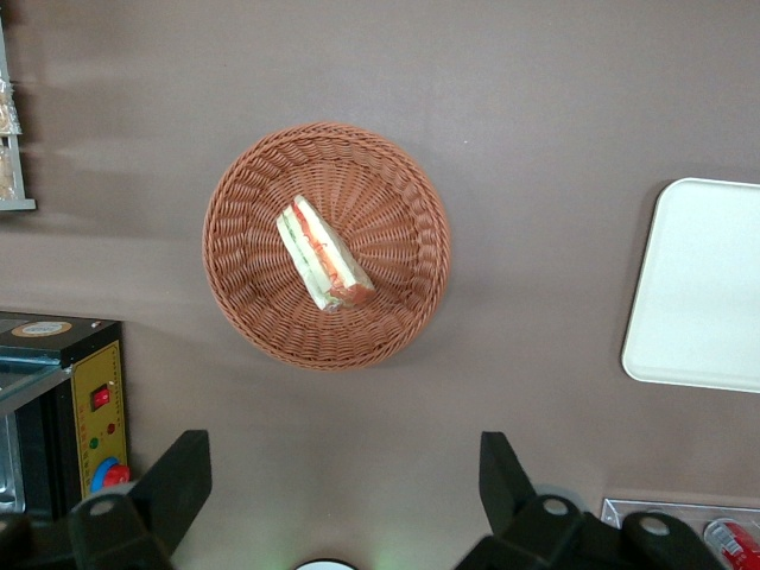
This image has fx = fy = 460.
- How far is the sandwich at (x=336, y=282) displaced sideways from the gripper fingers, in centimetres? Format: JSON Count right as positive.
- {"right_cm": -3.4}
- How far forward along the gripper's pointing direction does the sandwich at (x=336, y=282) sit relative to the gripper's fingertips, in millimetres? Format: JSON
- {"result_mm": 323}
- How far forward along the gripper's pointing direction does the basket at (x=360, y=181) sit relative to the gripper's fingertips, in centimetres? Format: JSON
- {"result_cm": 42.5}
